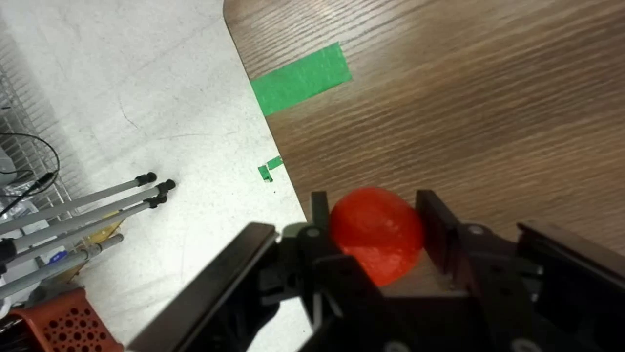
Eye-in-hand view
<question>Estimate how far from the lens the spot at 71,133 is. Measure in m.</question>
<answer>0.985 metres</answer>
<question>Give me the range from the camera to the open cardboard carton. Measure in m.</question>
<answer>This image doesn't seem to have an open cardboard carton in it.</answer>
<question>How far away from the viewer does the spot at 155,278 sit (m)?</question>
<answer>0.993 metres</answer>
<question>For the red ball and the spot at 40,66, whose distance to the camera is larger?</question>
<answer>The spot at 40,66</answer>
